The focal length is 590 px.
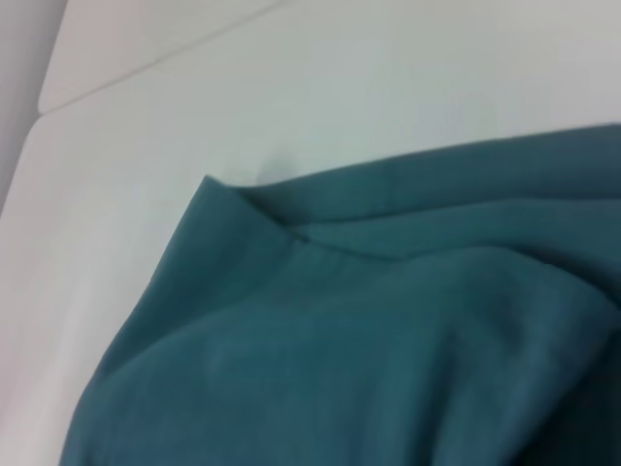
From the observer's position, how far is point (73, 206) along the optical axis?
527 millimetres

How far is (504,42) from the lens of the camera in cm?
26.5

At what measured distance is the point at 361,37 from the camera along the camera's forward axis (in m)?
0.332

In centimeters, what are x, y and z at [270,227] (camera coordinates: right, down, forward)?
(-2.6, -0.4, 32.6)

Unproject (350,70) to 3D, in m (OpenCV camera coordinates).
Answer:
(0.019, -0.092, 0.330)

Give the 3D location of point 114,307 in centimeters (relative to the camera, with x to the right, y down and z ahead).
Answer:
(-14.4, 5.1, 42.4)

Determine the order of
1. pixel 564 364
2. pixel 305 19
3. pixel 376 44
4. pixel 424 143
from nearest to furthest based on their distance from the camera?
pixel 564 364, pixel 424 143, pixel 376 44, pixel 305 19

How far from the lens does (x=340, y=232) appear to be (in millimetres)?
290

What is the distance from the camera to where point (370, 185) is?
0.957ft

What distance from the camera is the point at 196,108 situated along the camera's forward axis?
0.433 meters

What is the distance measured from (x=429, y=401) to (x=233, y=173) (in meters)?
0.225

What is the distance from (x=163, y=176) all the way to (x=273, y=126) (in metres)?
0.116

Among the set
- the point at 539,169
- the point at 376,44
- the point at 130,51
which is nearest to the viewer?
the point at 539,169

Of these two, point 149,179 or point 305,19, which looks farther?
point 149,179

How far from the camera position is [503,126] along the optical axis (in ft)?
0.826

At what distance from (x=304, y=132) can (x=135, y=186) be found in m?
0.181

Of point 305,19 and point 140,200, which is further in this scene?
point 140,200

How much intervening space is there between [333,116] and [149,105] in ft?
0.720

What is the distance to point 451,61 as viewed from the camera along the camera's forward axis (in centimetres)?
28.2

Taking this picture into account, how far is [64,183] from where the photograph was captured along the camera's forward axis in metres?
0.555

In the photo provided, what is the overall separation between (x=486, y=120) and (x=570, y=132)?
3.8 cm

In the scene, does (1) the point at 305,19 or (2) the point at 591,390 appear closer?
(2) the point at 591,390

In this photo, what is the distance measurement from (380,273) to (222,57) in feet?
0.821
